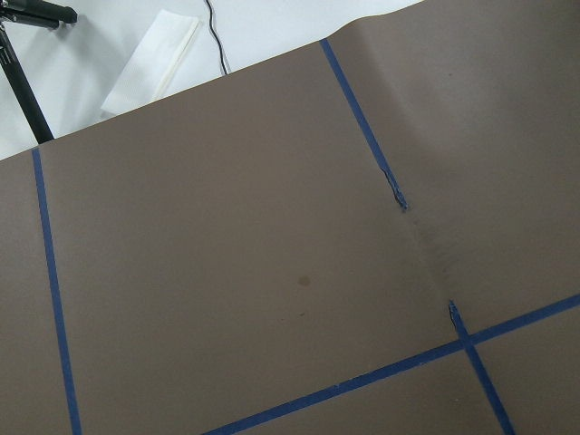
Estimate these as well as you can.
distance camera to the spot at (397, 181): 47.3 cm
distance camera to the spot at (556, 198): 44.5 cm
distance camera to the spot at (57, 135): 67.4 cm
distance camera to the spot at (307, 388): 41.9 cm
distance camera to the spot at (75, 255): 49.6 cm
